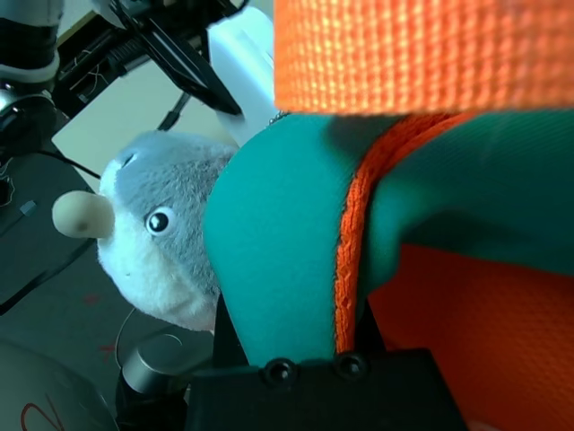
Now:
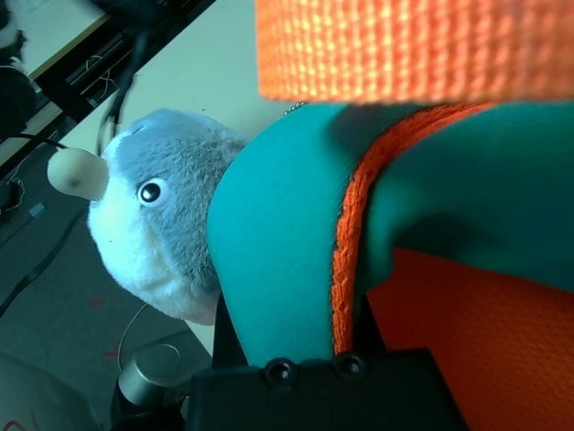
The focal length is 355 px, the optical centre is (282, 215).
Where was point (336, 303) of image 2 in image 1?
moved
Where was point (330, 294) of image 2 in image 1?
moved
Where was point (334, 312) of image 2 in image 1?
moved
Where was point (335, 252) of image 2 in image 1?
moved
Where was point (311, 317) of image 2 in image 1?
moved
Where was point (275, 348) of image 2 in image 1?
moved
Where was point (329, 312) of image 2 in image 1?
moved
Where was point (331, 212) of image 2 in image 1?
moved
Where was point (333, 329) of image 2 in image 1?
moved
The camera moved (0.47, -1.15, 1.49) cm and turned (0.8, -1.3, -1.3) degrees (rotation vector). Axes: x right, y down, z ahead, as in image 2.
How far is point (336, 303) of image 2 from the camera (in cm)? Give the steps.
In image 1: it moved, so can't triangulate
Depth ≈ 7.3 cm
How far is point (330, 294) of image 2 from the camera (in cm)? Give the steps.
In image 1: it moved, so can't triangulate
Depth ≈ 7.3 cm
